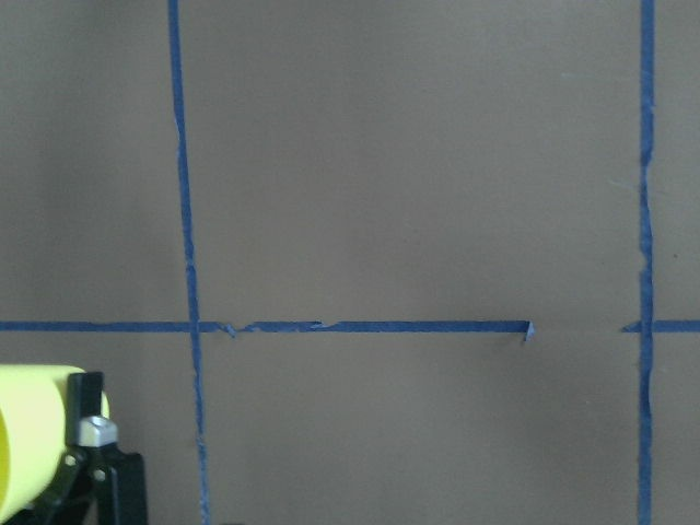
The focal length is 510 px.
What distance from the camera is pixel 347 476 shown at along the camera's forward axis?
46.4 centimetres

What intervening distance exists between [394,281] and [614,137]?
21.4 centimetres

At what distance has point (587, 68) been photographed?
1.338 feet

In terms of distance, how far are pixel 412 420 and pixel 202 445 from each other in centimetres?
20.4

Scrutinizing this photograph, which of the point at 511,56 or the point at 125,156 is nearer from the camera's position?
the point at 511,56

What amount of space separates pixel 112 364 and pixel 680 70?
564 millimetres

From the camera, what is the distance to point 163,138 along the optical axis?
472 millimetres

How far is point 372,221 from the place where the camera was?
445mm

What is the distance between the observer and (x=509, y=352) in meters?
0.433

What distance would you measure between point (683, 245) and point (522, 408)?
0.186m

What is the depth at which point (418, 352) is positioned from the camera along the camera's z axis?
1.463 feet

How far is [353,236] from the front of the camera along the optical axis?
0.449 meters

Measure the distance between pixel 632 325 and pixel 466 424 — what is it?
161 millimetres

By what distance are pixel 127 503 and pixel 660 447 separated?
1.329 feet

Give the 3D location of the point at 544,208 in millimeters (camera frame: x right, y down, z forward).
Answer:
(160, -44, 421)

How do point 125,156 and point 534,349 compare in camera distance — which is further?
point 125,156

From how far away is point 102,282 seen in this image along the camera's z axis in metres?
0.492

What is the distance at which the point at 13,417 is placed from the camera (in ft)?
0.788

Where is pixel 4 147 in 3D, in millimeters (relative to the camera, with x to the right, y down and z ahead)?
(-344, -113, 500)

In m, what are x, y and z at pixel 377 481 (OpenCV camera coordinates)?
(0.024, 0.201, 0.459)

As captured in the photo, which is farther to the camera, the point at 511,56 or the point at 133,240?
the point at 133,240
